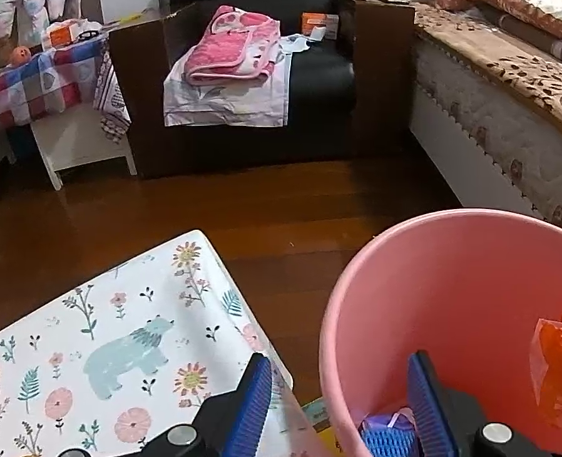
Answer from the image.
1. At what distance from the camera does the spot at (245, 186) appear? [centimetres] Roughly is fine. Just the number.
123
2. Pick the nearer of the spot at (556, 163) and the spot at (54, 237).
spot at (556, 163)
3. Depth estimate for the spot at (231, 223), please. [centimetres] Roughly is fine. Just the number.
110
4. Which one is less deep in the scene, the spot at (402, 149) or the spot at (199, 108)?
spot at (199, 108)
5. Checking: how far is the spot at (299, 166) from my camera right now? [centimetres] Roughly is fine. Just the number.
128
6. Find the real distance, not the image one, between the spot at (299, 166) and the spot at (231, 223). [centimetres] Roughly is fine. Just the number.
33
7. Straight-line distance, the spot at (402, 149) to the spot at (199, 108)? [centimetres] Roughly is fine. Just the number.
68
